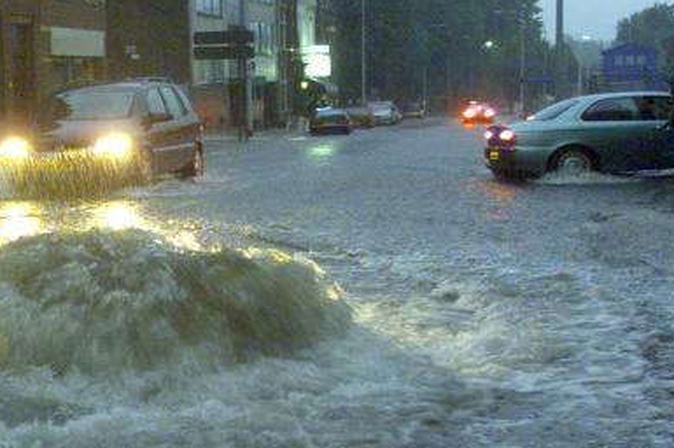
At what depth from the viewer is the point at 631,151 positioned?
868 inches

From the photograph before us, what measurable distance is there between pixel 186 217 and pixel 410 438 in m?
10.9

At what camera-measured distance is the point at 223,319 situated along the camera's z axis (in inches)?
297

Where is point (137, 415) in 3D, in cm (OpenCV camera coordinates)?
(-92, 88, 637)

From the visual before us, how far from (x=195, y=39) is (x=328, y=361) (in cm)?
4471

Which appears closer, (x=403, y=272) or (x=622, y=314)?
(x=622, y=314)

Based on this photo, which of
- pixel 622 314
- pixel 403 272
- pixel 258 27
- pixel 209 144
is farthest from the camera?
pixel 258 27

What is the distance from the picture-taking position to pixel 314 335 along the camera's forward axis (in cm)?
785

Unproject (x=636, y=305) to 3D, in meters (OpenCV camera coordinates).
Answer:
(2.09, 0.57, 9.76)

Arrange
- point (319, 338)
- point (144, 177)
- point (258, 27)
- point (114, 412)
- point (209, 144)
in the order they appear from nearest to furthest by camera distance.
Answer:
point (114, 412), point (319, 338), point (144, 177), point (209, 144), point (258, 27)

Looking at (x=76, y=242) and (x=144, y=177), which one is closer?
(x=76, y=242)

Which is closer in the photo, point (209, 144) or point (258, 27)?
point (209, 144)

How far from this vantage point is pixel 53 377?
7.04 meters

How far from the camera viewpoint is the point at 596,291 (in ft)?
34.2

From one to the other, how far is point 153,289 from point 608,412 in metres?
2.54

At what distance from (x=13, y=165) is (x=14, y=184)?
1.27 ft

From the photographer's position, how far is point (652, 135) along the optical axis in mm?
21897

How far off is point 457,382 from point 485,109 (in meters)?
60.9

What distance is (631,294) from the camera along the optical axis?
10269mm

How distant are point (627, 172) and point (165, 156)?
24.4ft

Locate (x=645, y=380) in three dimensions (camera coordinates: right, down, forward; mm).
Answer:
(1611, 820, 7281)

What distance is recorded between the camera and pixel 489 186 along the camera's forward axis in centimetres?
2192

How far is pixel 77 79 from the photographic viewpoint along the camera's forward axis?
45097mm
